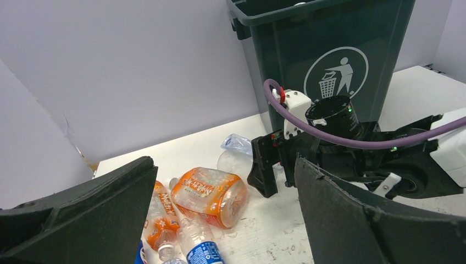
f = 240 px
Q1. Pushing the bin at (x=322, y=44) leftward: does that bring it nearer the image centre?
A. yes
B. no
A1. A. yes

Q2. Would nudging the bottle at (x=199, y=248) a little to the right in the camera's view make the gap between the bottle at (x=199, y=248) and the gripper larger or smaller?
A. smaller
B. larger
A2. A. smaller

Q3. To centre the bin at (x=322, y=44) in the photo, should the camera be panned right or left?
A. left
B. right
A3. B. right

